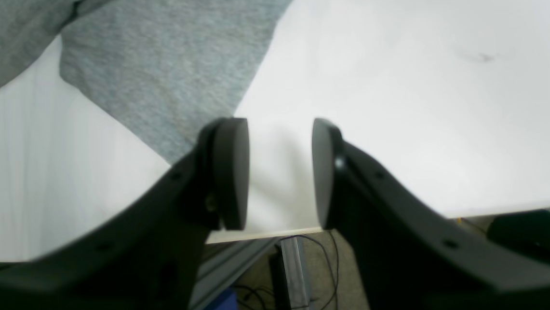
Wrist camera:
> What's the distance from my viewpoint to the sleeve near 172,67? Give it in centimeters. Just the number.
22.2
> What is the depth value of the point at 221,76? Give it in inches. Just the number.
8.5
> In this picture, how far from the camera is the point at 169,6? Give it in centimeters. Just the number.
22.3
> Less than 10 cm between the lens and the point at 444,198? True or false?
false
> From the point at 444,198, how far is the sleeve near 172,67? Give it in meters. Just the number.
0.227
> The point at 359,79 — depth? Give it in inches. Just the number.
7.5
